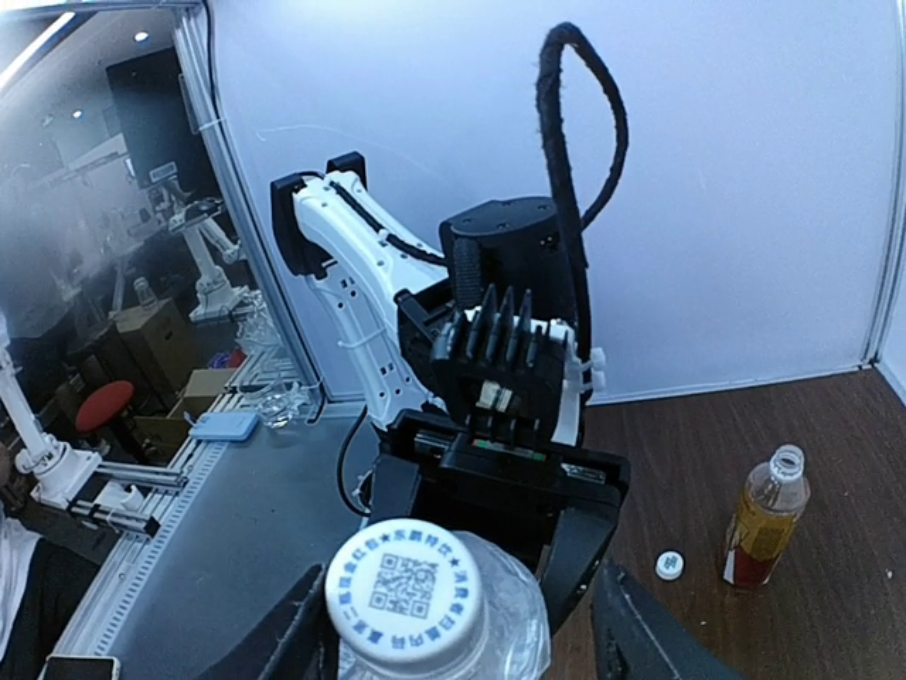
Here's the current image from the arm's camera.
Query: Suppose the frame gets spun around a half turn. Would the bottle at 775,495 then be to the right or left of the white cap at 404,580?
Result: Left.
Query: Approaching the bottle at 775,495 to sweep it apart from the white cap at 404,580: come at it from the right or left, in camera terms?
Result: Left.
